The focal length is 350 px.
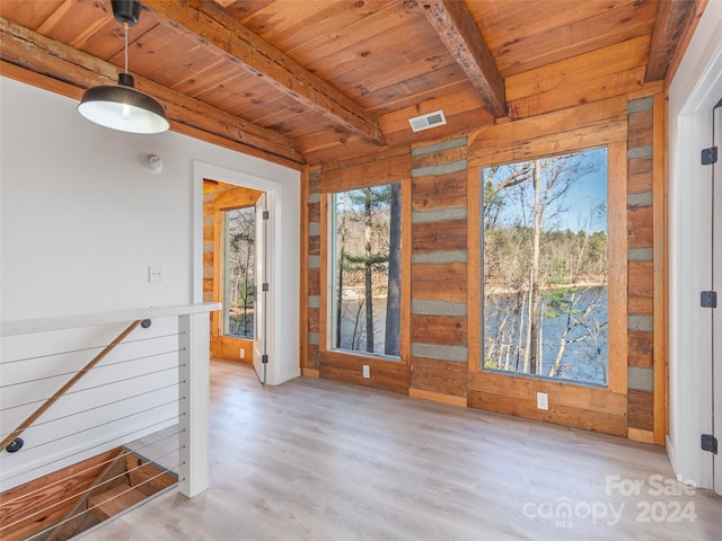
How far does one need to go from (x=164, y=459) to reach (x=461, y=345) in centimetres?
254

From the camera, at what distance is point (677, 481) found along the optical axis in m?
2.10

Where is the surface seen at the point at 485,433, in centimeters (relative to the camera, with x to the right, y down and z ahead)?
(97, 127, 274)

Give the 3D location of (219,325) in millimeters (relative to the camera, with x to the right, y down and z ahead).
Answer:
(-2151, 831, 5352)

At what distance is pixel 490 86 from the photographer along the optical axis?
102 inches

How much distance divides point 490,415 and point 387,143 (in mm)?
2806

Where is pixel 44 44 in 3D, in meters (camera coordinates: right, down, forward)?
(-2.06, -1.47, 2.29)

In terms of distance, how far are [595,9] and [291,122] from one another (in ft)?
8.62

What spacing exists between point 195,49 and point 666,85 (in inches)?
129

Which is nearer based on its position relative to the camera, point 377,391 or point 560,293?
point 560,293

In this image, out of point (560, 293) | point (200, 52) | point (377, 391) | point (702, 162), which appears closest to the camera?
point (702, 162)

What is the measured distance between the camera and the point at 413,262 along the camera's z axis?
3.58m

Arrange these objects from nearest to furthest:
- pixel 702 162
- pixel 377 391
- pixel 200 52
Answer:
pixel 702 162 → pixel 200 52 → pixel 377 391

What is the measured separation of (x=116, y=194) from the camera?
2637 mm

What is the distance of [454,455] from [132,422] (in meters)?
2.43

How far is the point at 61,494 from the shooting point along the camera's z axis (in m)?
2.39

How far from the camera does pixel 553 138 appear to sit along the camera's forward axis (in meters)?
2.88

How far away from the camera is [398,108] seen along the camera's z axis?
3426 mm

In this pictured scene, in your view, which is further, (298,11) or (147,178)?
(147,178)

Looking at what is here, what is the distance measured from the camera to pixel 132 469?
2.50 m

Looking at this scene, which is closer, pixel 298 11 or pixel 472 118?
pixel 298 11

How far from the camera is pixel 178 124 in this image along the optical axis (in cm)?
305

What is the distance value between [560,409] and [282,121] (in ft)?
12.1
